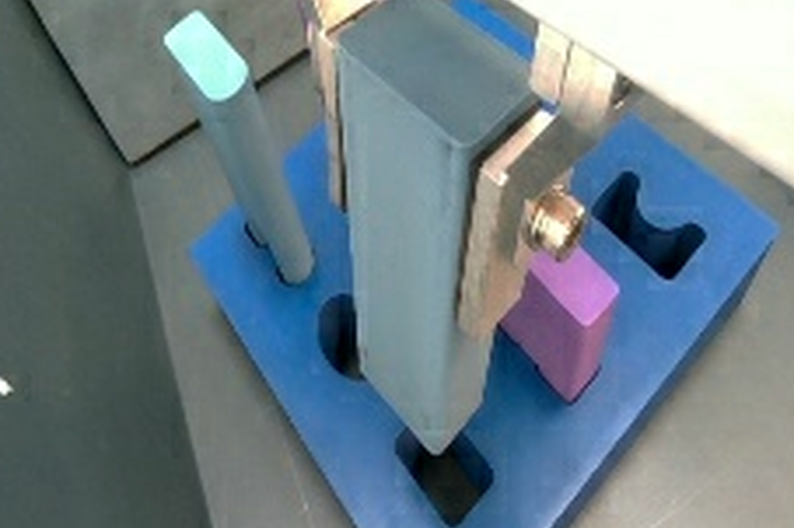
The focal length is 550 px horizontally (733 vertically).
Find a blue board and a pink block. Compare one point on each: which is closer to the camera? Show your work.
Blue board: at (547, 456), depth: about 25.0 cm
Pink block: at (561, 319), depth: about 22.5 cm
Compare the depths: 22.5 < 25.0
Closer to the camera: pink block
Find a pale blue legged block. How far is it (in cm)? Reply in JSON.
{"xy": [225, 99], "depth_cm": 22.5}
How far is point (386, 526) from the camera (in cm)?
25.1
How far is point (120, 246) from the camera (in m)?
0.381
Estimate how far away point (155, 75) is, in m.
0.431
